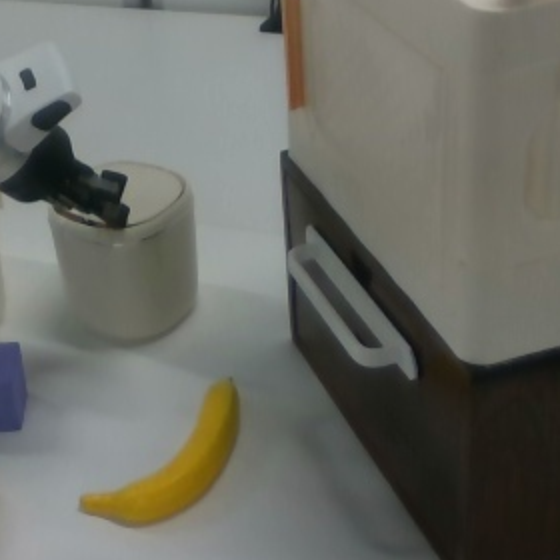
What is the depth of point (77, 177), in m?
1.024
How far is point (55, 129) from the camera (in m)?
1.009
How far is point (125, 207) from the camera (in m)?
1.116
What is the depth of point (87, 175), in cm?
103.2
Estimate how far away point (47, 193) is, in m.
1.014
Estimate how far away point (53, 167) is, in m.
1.001
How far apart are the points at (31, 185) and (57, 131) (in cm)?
5.1
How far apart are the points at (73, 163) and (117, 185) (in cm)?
4.3
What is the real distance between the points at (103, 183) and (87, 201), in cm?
4.7
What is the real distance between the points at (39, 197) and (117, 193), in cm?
6.7
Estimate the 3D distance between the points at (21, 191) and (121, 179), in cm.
8.8
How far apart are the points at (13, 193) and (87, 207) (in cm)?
8.7
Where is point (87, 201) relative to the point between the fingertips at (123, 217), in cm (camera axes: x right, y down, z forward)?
-3.3, -1.1, -6.1
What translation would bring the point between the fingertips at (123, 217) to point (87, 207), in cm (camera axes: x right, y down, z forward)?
-3.3, -0.6, -6.6
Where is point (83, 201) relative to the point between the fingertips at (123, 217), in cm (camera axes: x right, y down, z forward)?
-3.6, -1.1, -7.2
